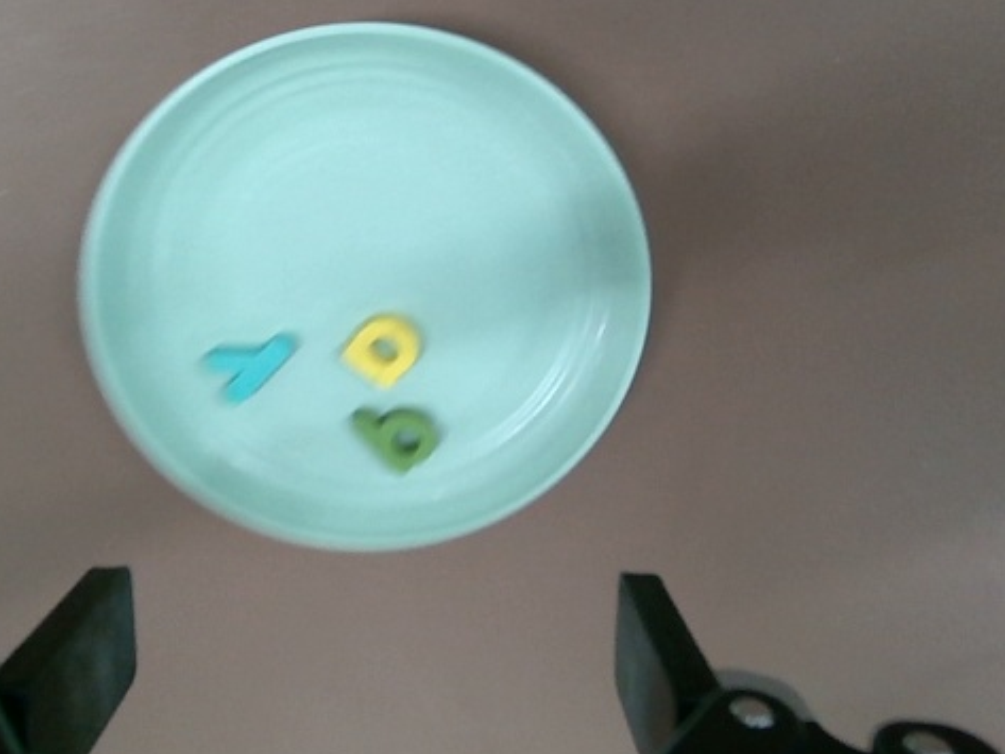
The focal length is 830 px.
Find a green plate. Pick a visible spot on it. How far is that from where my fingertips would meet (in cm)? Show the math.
Where the fingertips would meet: at (382, 591), depth ≈ 16.4 cm
Green plate: at (366, 162), depth ≈ 29.1 cm
Ahead = object depth - fingertip depth = 29.1 - 16.4 = 12.7 cm
Right of the fingertips ≈ -1.4 cm
Down from the fingertips ≈ -10.6 cm
Distance = sqrt(ahead^2 + right^2 + down^2) = sqrt(12.7^2 + (-1.4)^2 + (-10.6)^2) = 16.6 cm
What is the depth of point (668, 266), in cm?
31.7
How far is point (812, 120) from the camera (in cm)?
29.9
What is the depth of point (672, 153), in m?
0.30
